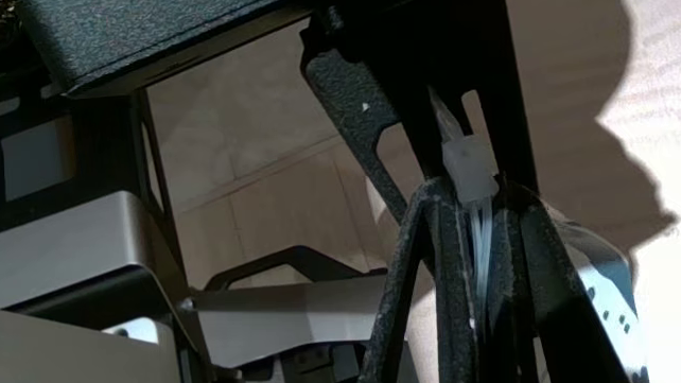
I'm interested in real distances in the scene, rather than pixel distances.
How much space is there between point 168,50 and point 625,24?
22.7 centimetres

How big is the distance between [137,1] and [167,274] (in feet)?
1.205

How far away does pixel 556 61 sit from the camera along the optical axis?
0.943 feet

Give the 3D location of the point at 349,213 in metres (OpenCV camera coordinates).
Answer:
(0.019, 0.038, 1.172)

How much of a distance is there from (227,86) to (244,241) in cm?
34.6

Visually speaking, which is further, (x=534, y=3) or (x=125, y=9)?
(x=534, y=3)

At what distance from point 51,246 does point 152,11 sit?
0.389 metres

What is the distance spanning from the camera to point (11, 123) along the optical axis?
0.533 m

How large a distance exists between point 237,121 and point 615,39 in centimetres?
112.9

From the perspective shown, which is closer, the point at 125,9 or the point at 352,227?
the point at 125,9

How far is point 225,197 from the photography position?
51.30 inches

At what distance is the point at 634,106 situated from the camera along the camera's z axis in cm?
26.4

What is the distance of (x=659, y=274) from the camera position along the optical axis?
234mm

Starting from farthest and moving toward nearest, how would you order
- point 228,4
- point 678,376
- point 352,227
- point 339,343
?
point 352,227 → point 339,343 → point 678,376 → point 228,4

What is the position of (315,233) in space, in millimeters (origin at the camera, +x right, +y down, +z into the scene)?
(-39, 73, 1184)

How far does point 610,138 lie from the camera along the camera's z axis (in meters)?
0.263

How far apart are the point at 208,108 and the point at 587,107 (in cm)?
120.1

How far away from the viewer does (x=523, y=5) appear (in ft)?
1.000

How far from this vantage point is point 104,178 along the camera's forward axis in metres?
0.479

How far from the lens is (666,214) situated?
0.242 m

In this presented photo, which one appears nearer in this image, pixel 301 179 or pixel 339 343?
pixel 339 343

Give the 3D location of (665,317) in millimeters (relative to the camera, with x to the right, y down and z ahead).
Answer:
(114, 44, 227)

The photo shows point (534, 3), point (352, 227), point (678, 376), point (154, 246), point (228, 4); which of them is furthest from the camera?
point (352, 227)
